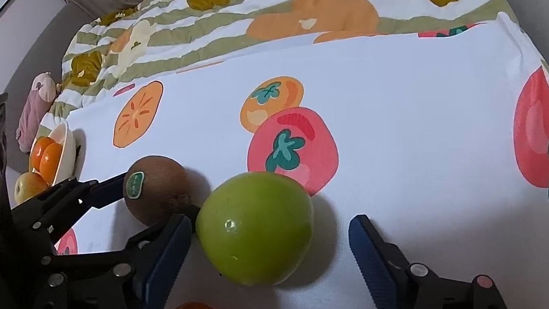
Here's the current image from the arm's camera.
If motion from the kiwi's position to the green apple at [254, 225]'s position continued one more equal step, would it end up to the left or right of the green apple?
right
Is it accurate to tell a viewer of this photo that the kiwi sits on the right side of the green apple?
no
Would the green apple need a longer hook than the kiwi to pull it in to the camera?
no
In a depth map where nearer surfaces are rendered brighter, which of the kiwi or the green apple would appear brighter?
the green apple
